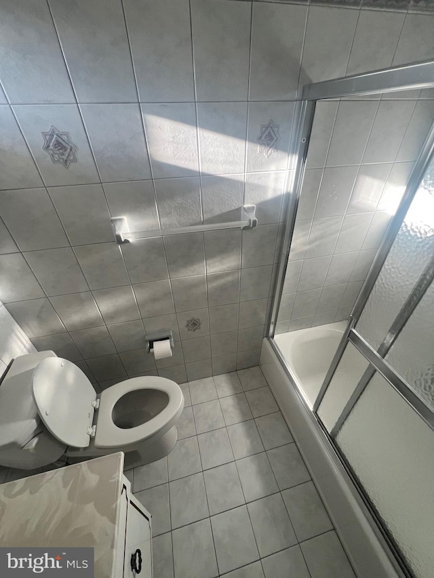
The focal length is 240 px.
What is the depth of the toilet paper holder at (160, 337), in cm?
142.4
